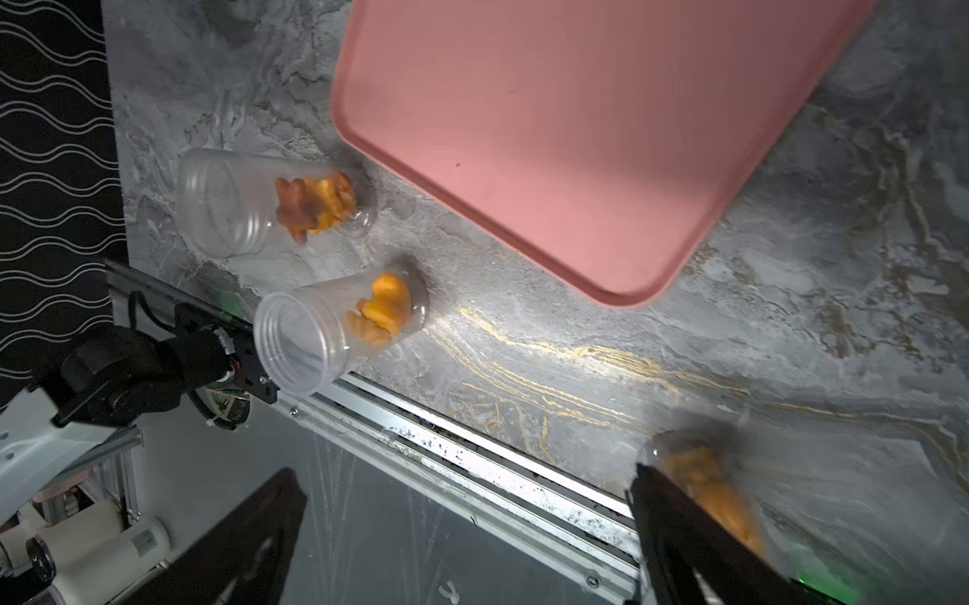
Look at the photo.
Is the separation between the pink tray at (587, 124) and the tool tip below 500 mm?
yes
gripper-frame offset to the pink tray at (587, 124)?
77 mm right, then 83 mm up, then 190 mm forward
